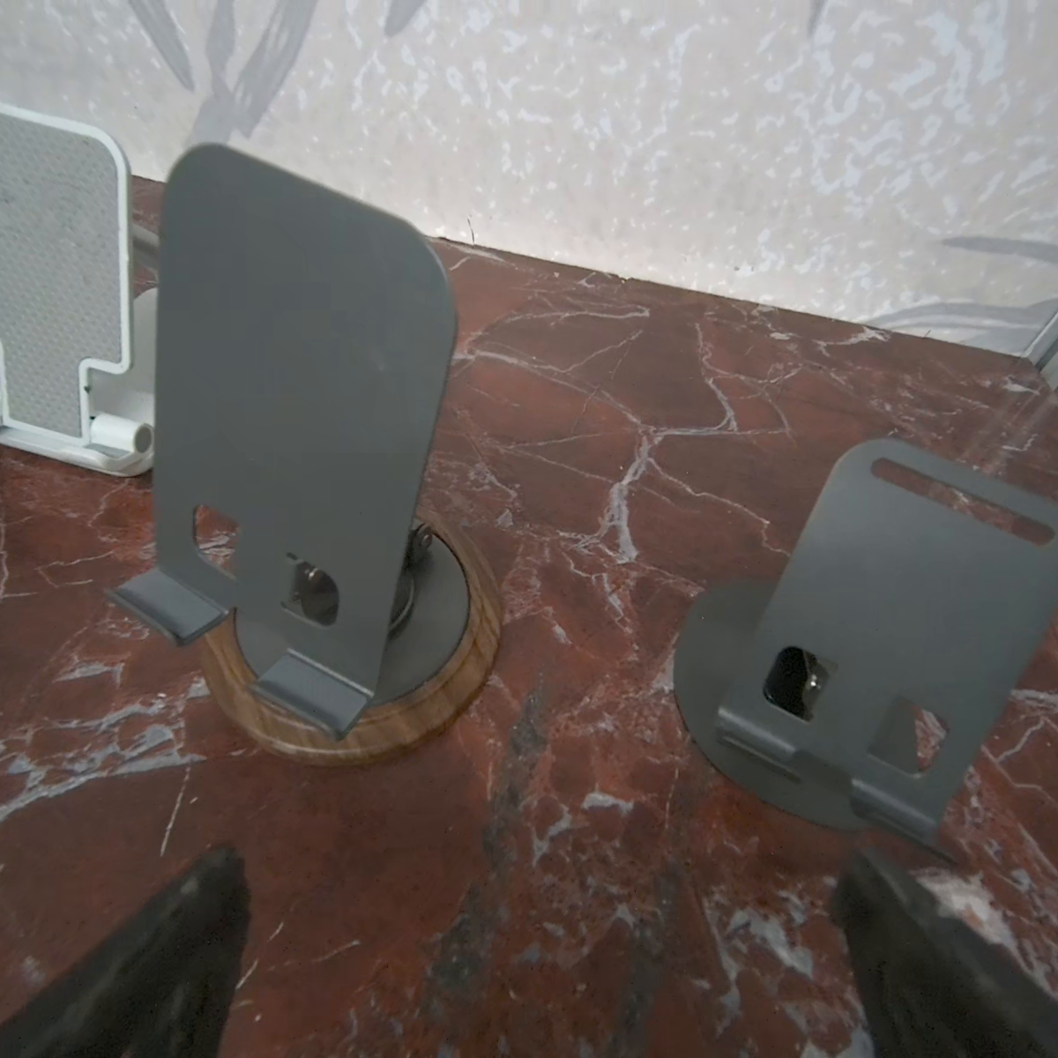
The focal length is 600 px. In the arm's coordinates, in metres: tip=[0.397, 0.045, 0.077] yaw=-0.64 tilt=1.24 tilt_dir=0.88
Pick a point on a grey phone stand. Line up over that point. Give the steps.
Grey phone stand: at (900, 622)
Where the gripper would land: (491, 969)
Gap right in the picture ≈ 0.095 m
Gap up in the picture ≈ 0.058 m
Picture right, in the arm's axes = (cos(yaw), sin(yaw)) = (cos(-0.64), sin(-0.64)) = (0.802, -0.597)
Picture up, in the arm's axes = (-sin(yaw), cos(yaw)) = (0.597, 0.802)
Move = gap right · picture right + gap up · picture up = 0.095 · (0.802, -0.597) + 0.058 · (0.597, 0.802) = (0.111, -0.010) m
New position = tip + move = (0.397, 0.045) + (0.111, -0.010) = (0.508, 0.035) m
Distance to move = √(0.111² + (-0.010)²) = 0.111 m
Lined up before moving (within 0.02 m)? 0.111 ≥ 0.02, so no
